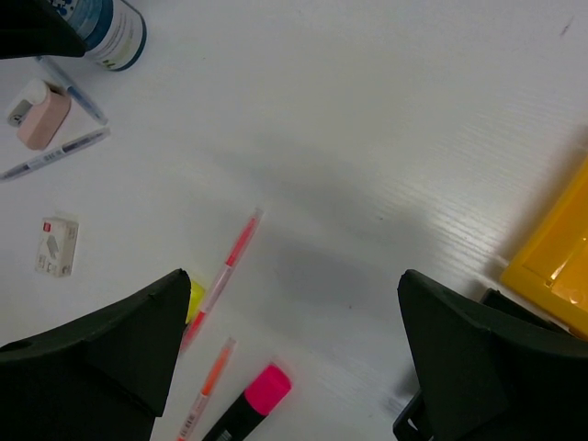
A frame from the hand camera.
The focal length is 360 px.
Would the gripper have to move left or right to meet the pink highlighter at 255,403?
Left
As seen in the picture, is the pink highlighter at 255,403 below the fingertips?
Yes
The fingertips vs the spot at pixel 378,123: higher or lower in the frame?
Lower
